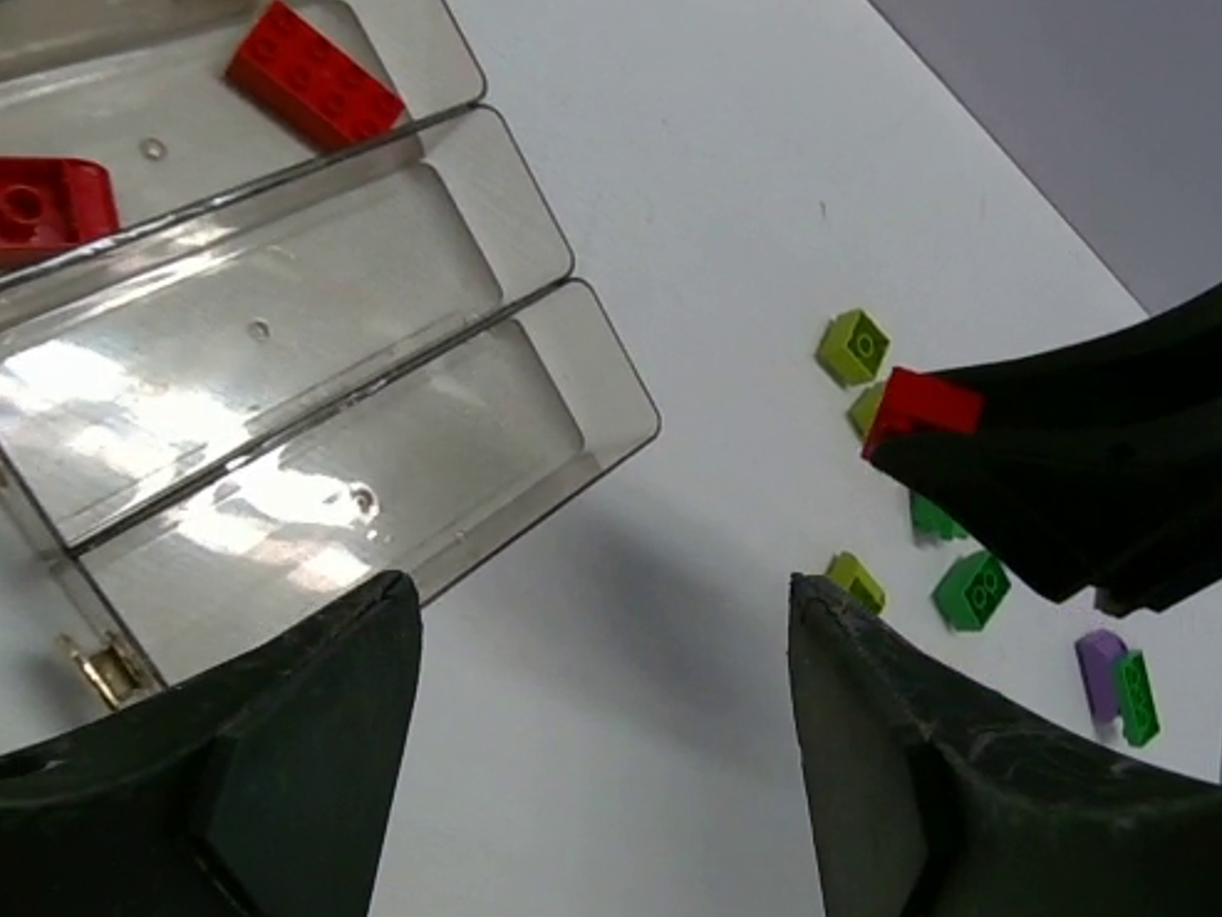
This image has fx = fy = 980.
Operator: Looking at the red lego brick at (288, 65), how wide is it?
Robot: approx. 0.036 m
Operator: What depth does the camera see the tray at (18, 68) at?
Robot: approx. 0.349 m
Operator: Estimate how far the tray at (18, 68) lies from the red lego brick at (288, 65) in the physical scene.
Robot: approx. 0.095 m
